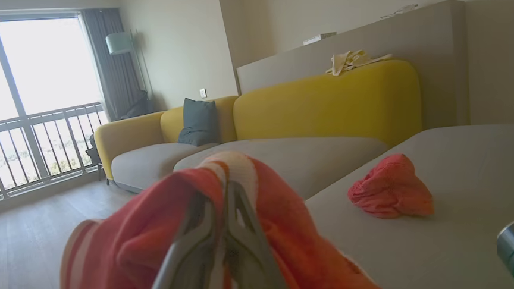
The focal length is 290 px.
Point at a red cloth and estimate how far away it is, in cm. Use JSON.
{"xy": [389, 194], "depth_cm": 56.7}
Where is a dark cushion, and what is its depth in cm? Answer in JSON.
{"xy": [199, 133], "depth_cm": 211.0}
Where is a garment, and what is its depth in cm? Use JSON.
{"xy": [347, 60], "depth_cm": 143.1}
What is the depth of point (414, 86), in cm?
125.5
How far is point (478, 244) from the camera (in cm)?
44.2
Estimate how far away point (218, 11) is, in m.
2.280
